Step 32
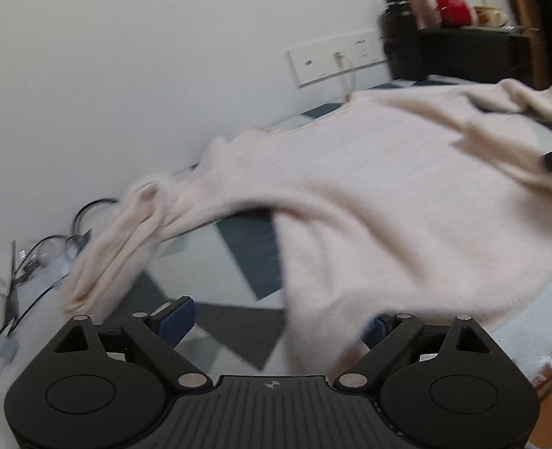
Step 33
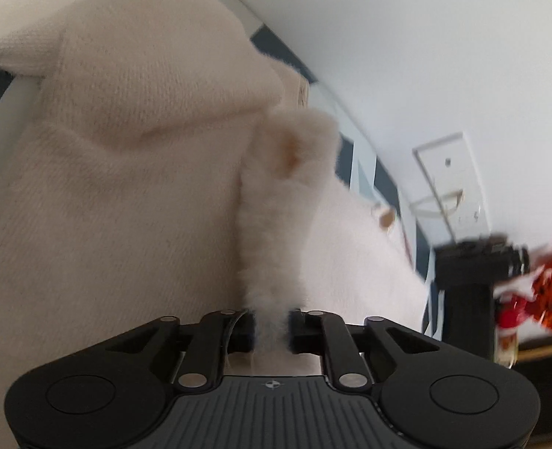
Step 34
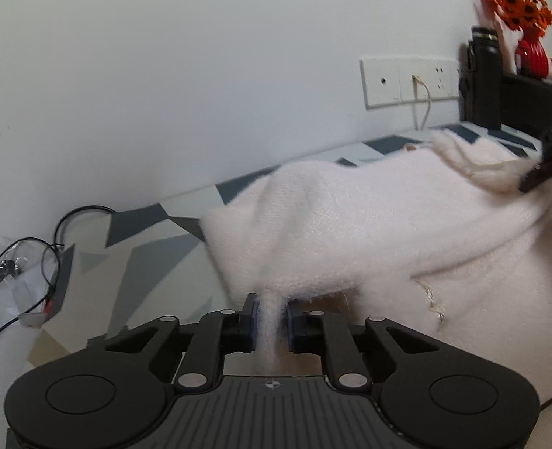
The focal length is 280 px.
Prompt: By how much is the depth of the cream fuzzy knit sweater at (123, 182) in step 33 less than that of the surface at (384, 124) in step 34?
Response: 13.7 inches

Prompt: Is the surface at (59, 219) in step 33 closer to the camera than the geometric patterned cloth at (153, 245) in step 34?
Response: Yes

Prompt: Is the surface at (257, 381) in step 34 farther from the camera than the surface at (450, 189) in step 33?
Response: No

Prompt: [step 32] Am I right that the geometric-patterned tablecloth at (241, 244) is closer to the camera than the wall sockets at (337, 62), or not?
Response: Yes

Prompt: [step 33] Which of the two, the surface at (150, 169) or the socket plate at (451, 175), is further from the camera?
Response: The socket plate at (451, 175)

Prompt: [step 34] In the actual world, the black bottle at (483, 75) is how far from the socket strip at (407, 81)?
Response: 8.3 inches

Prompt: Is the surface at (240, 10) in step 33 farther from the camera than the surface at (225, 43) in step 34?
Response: No

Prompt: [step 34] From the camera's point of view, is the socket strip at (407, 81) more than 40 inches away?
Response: No

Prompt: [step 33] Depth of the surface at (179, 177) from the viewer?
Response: 5.9 inches

